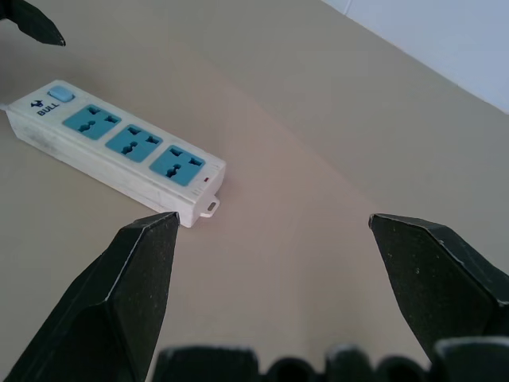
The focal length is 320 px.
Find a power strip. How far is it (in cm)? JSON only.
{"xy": [131, 155], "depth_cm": 25.4}
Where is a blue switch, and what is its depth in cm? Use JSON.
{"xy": [57, 91], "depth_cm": 27.1}
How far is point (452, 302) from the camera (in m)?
0.066
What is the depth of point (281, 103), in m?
0.415
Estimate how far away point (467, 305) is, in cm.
6.2
